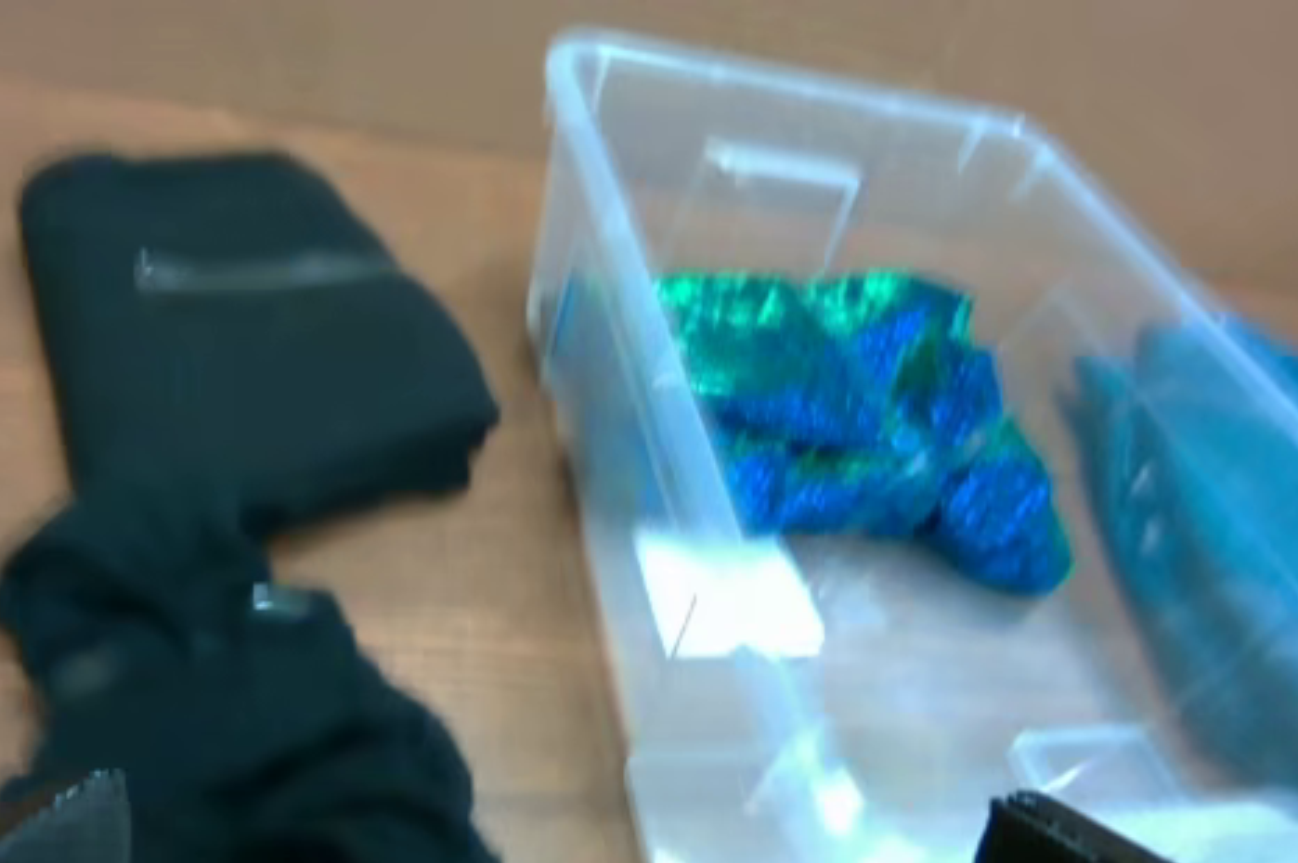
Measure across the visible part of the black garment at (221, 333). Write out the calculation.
Real size ≈ 15.4 cm
Opposite edges: (51, 369), (425, 291)
Apparent size = sqrt((425 - 51)^2 + (369 - 291)^2) = 382 px
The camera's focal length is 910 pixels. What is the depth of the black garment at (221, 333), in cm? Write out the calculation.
Depth = focal length * real size / apparent size = 910 * 15.4 / 382 = 36.7 cm
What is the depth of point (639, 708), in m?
0.329
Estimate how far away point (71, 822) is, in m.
0.083
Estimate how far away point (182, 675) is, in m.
0.264
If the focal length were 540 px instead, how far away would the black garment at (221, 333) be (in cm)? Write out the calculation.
Depth = focal length * real size / apparent size = 540 * 15.4 / 382 = 21.8 cm
